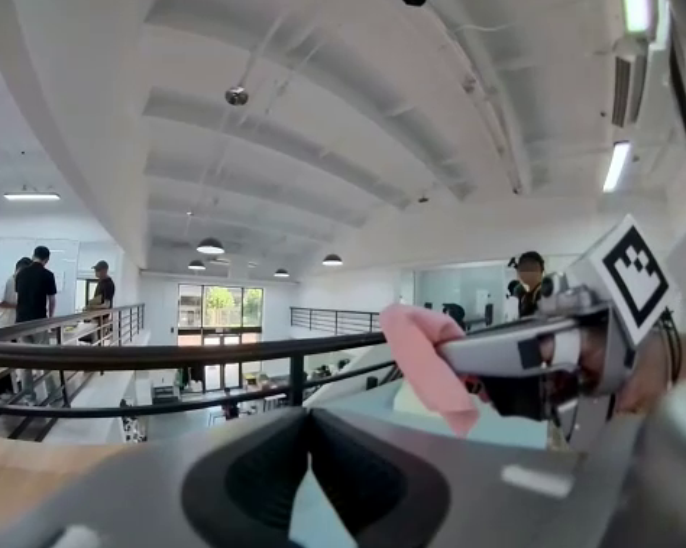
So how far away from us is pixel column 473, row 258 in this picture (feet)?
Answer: 16.9
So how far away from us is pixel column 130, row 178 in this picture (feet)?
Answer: 8.3
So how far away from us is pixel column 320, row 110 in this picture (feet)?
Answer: 9.6
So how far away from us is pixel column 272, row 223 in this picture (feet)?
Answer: 20.9
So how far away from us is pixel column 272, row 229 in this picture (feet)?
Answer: 21.0
